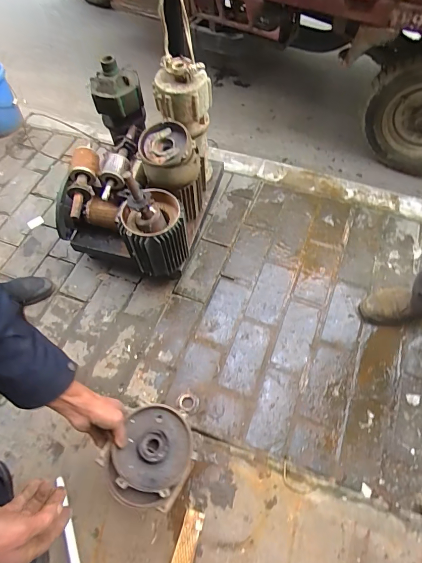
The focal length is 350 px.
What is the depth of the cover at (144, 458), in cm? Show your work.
Edge pixels: (161, 403), (161, 512)
Real size ≈ 20.8 cm
Size in pixels = 512 − 403 = 109 px
Depth = focal length × real size ÷ size in pixels = 350 × 20.8 ÷ 109 = 66.8 cm
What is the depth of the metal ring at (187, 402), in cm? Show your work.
Edge pixels: (177, 403), (198, 403)
Real size ≈ 6.1 cm
Size in pixels = 198 − 177 = 21 px
Depth = focal length × real size ÷ size in pixels = 350 × 6.1 ÷ 21 = 101.7 cm
